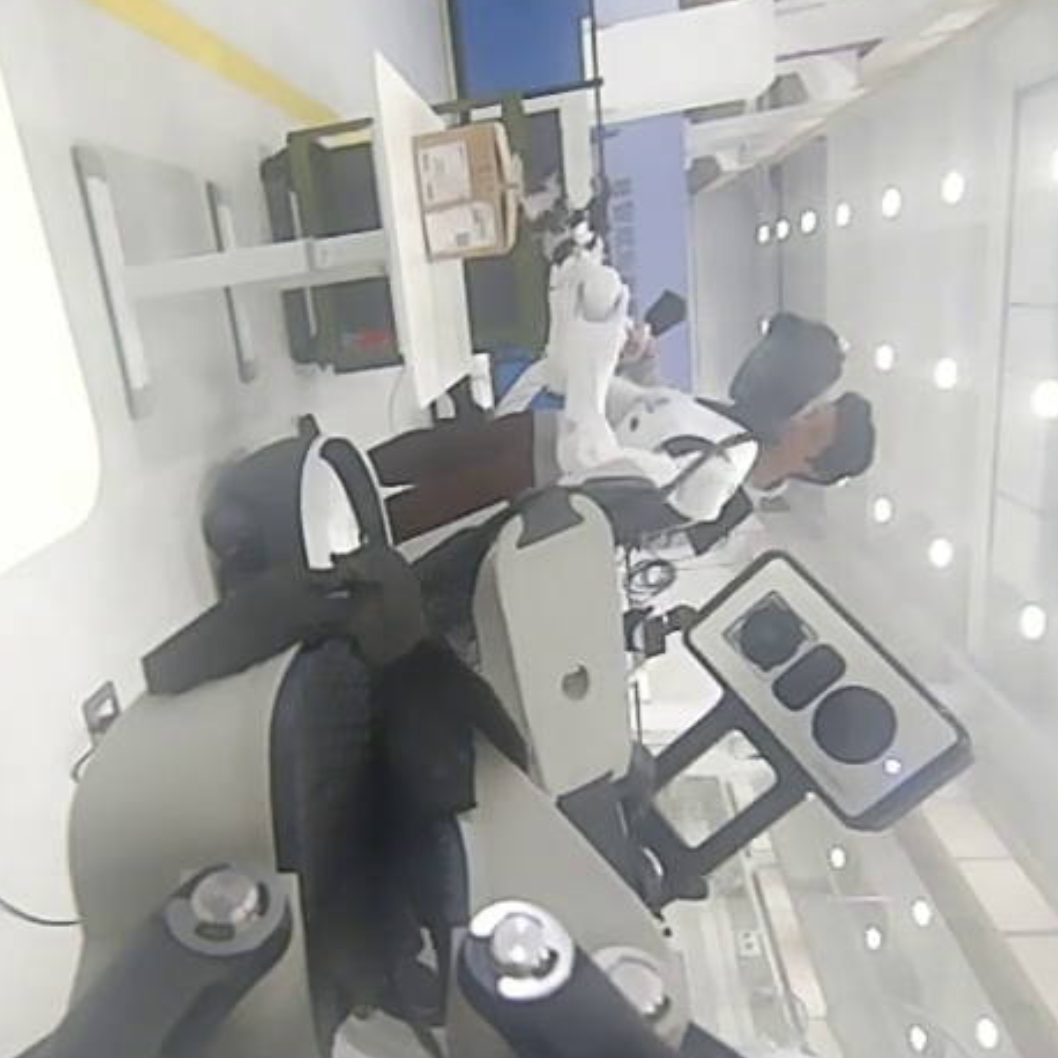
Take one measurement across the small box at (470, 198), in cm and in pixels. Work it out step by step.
Real span: about 23.2 cm
Endpoints: (464, 125), (476, 254)
Span in pixels = sqrt((476 - 464)^2 + (254 - 125)^2) = 130 px
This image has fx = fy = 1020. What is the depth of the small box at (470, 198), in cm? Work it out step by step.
Depth = focal length * real span / span in pixels = 1020 * 23.2 / 130 = 182.0 cm
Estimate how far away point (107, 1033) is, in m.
0.085
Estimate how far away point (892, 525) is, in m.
7.123
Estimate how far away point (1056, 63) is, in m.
5.890
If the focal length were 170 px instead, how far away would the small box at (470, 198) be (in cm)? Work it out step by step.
Depth = focal length * real span / span in pixels = 170 * 23.2 / 130 = 30.3 cm
